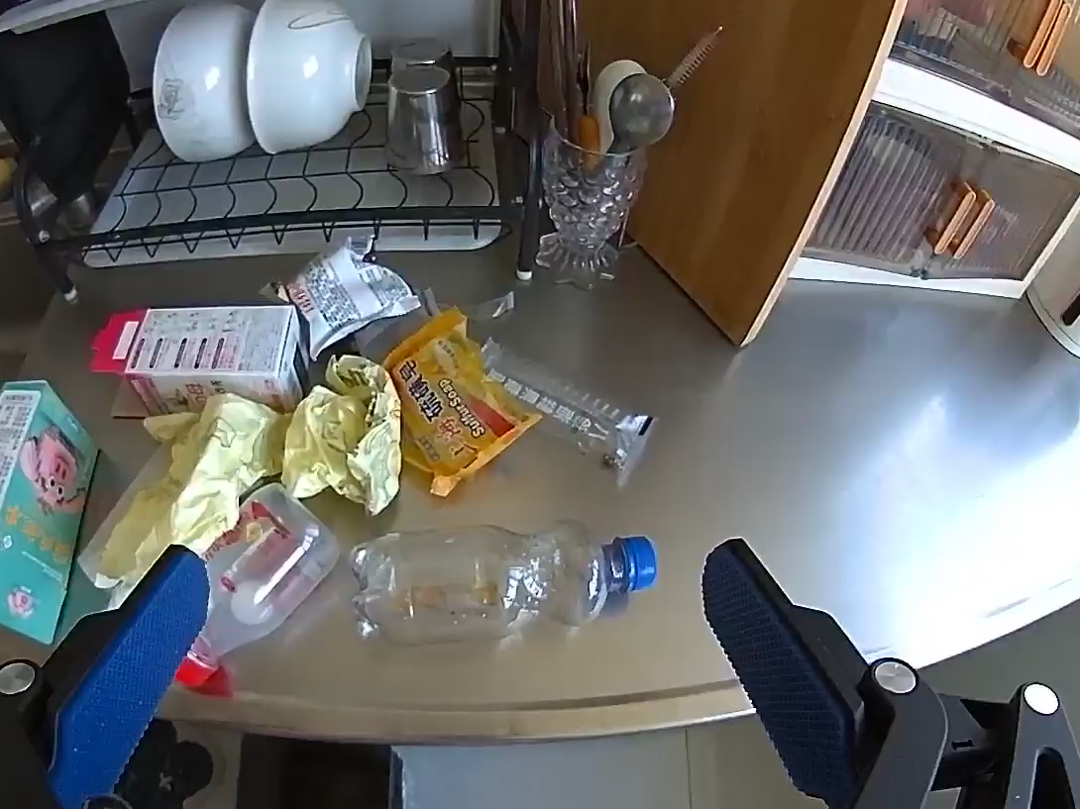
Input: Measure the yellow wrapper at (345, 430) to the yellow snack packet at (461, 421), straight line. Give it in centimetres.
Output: 6.8 centimeters
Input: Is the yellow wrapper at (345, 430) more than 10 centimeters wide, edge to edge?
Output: no
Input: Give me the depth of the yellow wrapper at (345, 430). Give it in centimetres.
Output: 34.7 centimeters
